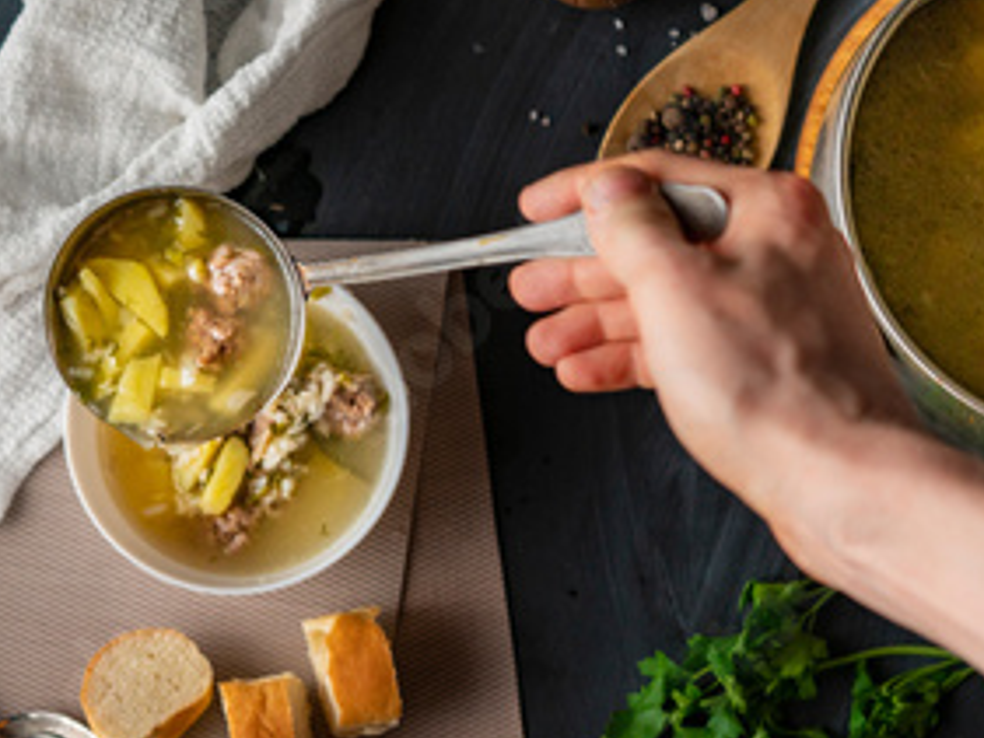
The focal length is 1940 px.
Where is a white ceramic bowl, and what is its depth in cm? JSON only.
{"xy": [197, 571], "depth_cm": 85.8}
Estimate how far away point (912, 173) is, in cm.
79.4
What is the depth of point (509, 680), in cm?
88.7
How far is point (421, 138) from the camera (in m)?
0.911
